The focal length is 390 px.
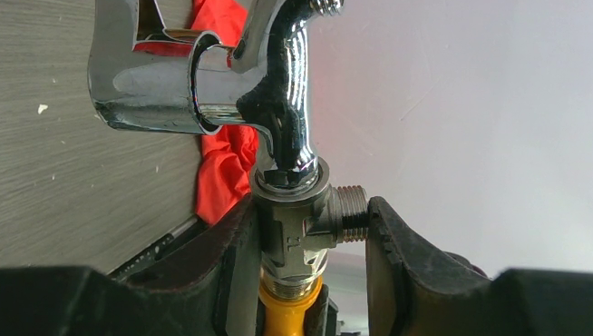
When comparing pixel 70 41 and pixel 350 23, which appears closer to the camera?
pixel 70 41

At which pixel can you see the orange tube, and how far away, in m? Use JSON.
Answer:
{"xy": [287, 332], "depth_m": 0.156}

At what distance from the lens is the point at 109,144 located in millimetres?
430

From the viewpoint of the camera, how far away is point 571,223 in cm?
76.0

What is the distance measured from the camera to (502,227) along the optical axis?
79.7 cm

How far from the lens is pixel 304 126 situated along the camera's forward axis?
0.350ft

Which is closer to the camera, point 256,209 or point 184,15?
point 256,209

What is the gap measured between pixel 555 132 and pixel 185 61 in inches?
32.17

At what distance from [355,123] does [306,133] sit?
72.4cm

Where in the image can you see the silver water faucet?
(281, 92)

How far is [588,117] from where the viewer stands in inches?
27.68

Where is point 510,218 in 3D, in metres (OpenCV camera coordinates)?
(0.442, 0.104, 0.788)

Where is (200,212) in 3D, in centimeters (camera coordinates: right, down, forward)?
(-15.0, 7.0, 62.8)

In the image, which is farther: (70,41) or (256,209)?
(70,41)

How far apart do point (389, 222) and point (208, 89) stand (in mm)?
61

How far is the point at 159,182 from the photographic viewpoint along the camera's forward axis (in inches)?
20.69

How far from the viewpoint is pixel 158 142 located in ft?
1.681

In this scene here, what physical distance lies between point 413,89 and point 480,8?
18.9 centimetres

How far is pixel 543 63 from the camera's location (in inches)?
27.48
